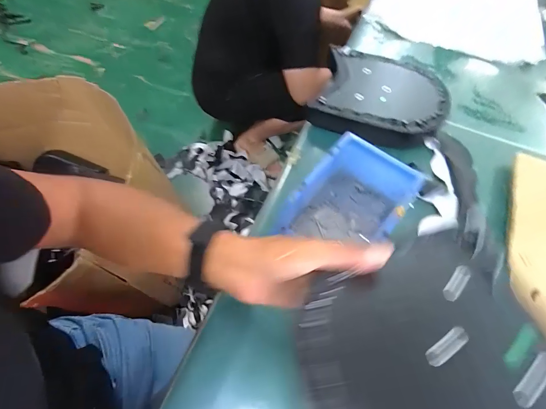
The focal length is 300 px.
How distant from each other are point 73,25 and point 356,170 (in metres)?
2.162

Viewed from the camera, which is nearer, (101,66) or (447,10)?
(447,10)

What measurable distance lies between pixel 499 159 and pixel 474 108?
134 millimetres

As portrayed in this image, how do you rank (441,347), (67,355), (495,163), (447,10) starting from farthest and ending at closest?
(447,10) > (495,163) > (67,355) > (441,347)

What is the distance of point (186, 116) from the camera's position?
1.419 metres

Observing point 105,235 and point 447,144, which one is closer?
point 105,235

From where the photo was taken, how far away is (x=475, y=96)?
0.576 meters

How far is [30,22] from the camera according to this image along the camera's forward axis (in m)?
1.937

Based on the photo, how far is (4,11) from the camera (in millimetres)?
1919

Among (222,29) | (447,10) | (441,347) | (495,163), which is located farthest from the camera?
(222,29)

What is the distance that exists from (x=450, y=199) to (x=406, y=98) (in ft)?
0.591

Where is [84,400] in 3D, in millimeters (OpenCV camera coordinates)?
(-258, 267, 404)

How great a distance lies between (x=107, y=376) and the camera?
0.420 m

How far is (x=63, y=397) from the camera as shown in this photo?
15.79 inches

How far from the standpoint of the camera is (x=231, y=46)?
128.6 centimetres

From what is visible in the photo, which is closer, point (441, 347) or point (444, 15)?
point (441, 347)

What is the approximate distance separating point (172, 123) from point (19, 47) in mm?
1124

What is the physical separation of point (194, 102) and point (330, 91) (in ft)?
3.561

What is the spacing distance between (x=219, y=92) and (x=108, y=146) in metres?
0.517

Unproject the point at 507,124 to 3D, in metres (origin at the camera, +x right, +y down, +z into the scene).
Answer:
(0.421, -0.145, 0.533)

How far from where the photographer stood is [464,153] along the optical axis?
0.496 meters

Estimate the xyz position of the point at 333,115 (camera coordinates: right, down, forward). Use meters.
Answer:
(0.097, -0.141, 0.472)

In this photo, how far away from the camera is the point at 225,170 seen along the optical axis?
3.990 ft
